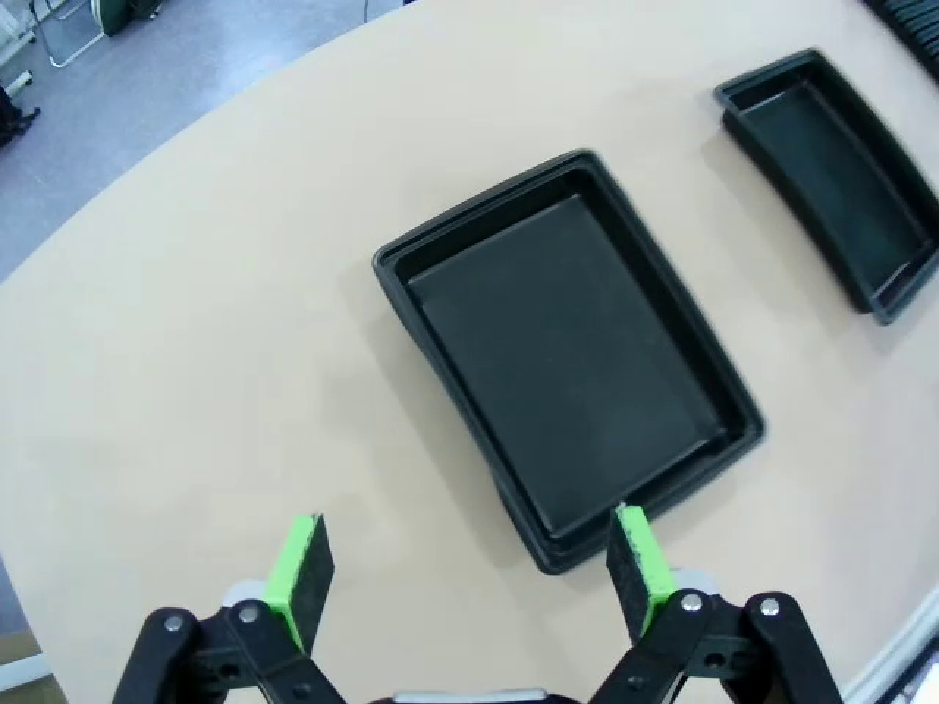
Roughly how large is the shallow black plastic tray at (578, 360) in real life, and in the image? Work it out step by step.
Actual span: about 18.8 cm
Edges: (480, 195), (661, 511)
Apparent span = sqrt((661 - 480)^2 + (511 - 195)^2) = 364 px
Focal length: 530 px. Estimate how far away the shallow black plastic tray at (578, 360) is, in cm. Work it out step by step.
Distance = focal length * actual span / apparent span = 530 * 18.8 / 364 = 27.4 cm
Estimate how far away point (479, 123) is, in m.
0.322
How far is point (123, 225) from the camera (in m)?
0.318
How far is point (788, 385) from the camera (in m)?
0.282
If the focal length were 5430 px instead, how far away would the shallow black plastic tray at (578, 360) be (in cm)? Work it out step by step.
Distance = focal length * actual span / apparent span = 5430 * 18.8 / 364 = 280.5 cm
